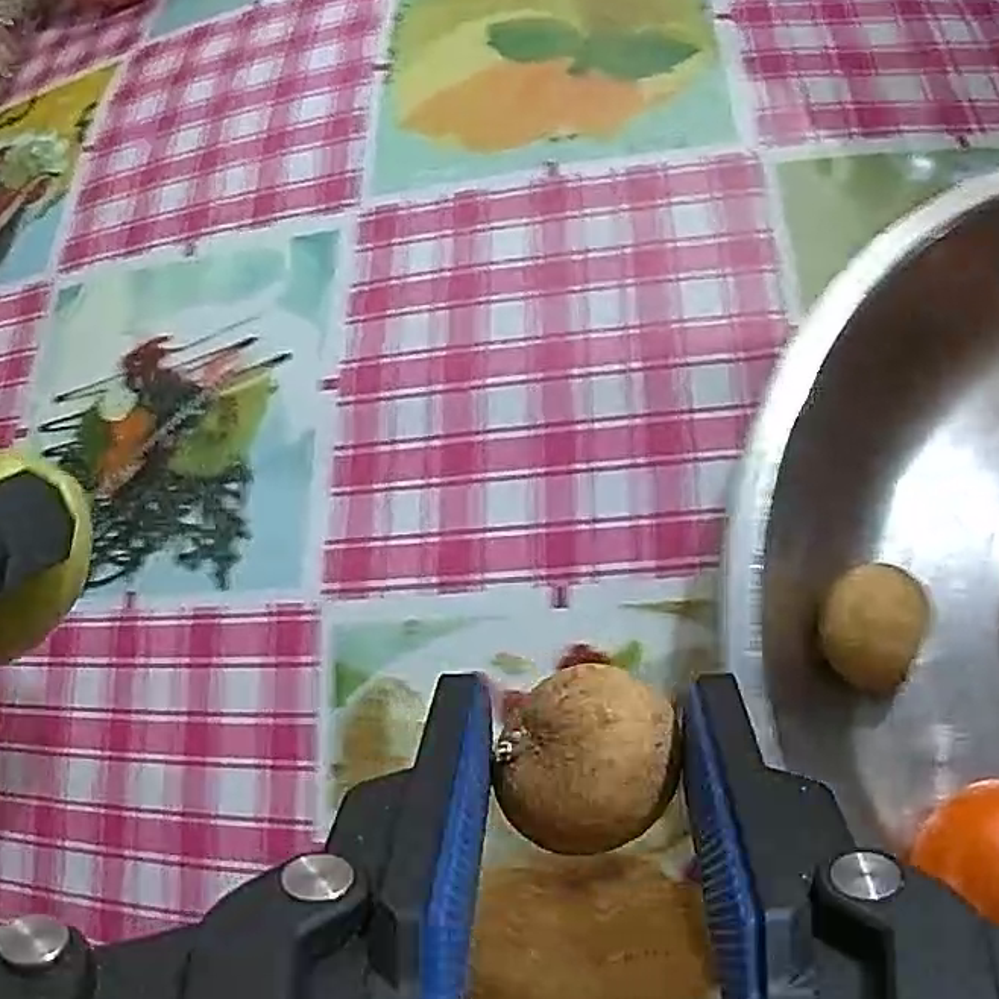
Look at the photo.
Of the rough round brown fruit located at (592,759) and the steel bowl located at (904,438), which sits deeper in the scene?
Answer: Looking at the rough round brown fruit located at (592,759) and the steel bowl located at (904,438), the one further back is the steel bowl.
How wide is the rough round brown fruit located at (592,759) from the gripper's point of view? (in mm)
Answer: The rough round brown fruit located at (592,759) measures 21 mm across.
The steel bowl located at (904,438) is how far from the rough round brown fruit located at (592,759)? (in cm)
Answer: A string stretched from the rough round brown fruit located at (592,759) to the steel bowl located at (904,438) would measure 14 cm.
